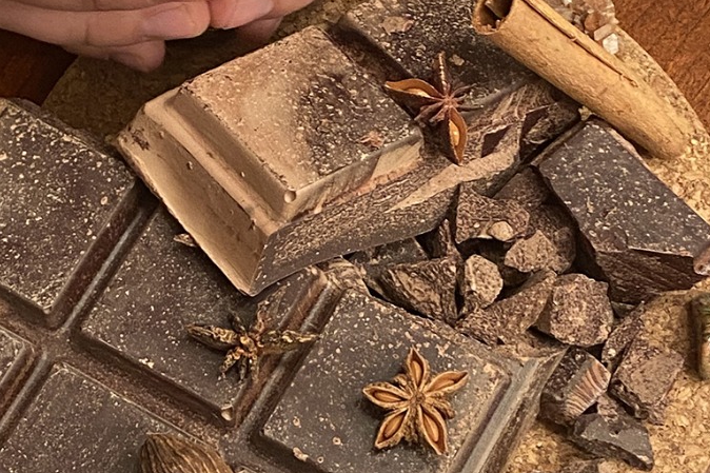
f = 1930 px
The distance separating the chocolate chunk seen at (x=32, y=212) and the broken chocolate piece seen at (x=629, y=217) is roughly seventeen centimetres.
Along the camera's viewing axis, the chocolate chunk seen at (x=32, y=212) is fifty-four centimetres out.
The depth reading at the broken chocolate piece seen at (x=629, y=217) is fifty-six centimetres.
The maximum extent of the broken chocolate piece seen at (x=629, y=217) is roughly six centimetres.
